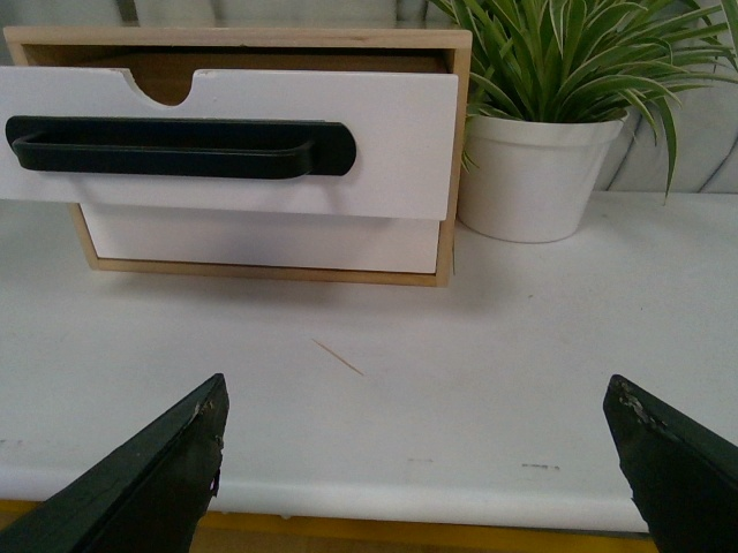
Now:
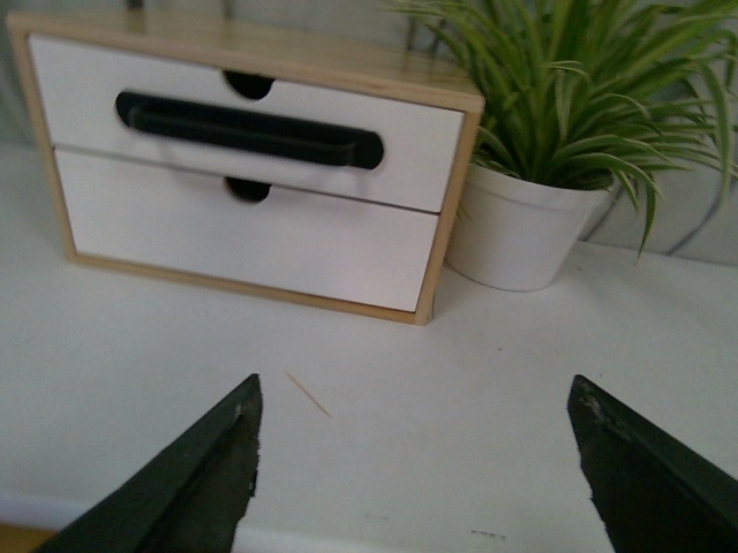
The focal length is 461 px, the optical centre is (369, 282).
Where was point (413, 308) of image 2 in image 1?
[433, 271]
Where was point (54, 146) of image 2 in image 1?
hidden
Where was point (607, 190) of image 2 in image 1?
[621, 121]
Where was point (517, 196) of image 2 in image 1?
[526, 139]
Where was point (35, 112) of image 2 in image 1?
hidden
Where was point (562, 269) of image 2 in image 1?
[586, 218]
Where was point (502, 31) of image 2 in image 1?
out of view
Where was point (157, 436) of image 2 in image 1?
hidden
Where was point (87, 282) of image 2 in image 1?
[112, 283]
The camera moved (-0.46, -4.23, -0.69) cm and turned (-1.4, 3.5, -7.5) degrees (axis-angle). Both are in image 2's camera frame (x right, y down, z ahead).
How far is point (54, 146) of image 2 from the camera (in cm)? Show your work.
Same point in image 1: hidden, so can't triangulate
Estimated depth ≈ 36.8 cm
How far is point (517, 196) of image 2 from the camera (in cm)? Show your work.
Same point in image 1: (526, 139)
Lens distortion: small
Without the rotation = (526, 139) rotated by (1.4, -3.5, 7.5) degrees = (514, 149)
Disparity in y = 149 − 196 = -47 px
Pixels from centre = 149 − 282 = -133 px
Depth = (focal length × move down − pixels from centre × move ahead) / disparity = (461 × (-4.23) − (-133) × (-0.69)) / (-47) = (-1950.03 − 91.77) / (-47) = -2041.8 / (-47) = 43.4 cm
